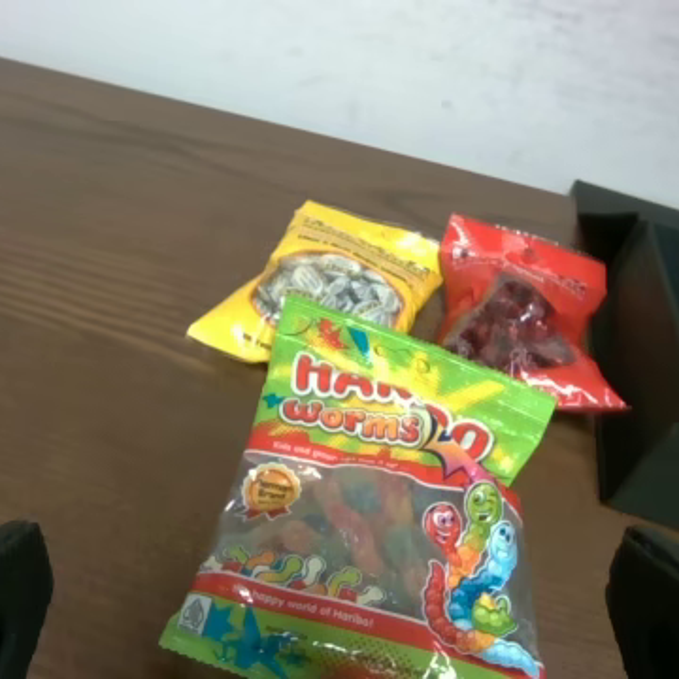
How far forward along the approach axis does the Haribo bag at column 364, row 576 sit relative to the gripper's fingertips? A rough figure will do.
10 cm

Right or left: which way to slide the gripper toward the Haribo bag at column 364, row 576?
right

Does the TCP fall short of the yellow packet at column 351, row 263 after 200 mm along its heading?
yes

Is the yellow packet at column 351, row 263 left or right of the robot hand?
right

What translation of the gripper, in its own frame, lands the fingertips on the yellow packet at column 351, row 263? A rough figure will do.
2 cm right; 5 cm down; 28 cm forward

